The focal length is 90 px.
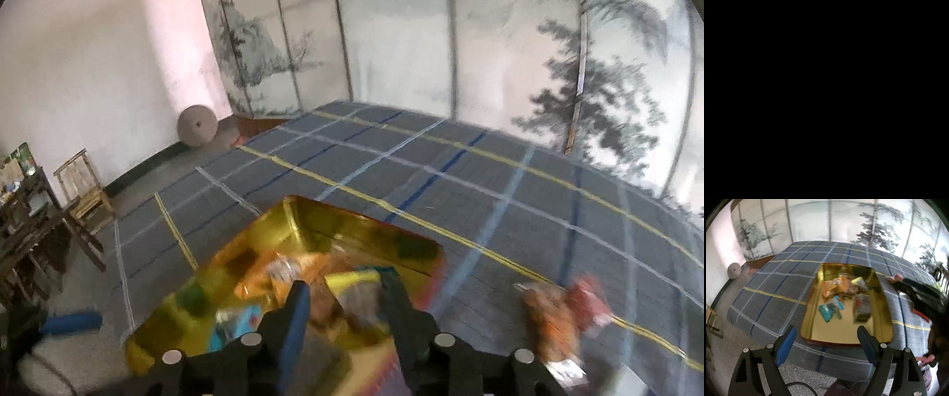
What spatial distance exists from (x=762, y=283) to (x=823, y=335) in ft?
1.028

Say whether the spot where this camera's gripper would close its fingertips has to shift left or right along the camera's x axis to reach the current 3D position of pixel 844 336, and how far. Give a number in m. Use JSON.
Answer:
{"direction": "right", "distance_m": 0.038}

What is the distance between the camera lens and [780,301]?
250mm

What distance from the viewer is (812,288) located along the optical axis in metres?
0.213

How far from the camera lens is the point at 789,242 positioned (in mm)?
1021

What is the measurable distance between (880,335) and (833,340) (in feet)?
0.365

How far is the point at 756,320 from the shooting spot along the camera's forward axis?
0.684 ft

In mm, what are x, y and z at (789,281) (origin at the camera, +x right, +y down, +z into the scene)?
(-133, -72, 304)

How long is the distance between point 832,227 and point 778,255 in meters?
0.755

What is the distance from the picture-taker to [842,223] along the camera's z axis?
0.748 metres

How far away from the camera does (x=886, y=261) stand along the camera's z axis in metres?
0.407

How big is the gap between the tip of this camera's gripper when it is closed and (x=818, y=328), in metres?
0.076

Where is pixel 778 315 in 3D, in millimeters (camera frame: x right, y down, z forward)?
(-127, 37, 221)

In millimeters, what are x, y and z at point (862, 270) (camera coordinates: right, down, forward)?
(117, -103, 279)

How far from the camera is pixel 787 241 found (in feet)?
3.324

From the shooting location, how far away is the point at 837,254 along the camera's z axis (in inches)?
16.70

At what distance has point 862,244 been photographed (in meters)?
0.882

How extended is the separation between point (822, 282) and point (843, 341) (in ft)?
0.554

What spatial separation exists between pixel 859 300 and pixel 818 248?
423mm

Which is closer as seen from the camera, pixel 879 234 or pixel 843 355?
pixel 843 355

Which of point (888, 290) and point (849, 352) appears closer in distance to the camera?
point (849, 352)

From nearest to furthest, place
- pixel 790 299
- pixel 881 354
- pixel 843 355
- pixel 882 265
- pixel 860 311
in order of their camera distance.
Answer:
pixel 881 354 → pixel 843 355 → pixel 860 311 → pixel 790 299 → pixel 882 265

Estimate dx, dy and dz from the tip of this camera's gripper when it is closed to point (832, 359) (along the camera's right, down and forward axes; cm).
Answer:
(1.0, 7.9, 2.8)

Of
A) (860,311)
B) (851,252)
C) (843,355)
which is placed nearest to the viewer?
(843,355)

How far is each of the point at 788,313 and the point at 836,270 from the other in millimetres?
200

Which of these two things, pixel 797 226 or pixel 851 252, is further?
pixel 797 226

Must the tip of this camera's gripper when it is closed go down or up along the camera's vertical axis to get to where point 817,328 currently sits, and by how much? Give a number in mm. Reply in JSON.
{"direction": "down", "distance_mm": 25}
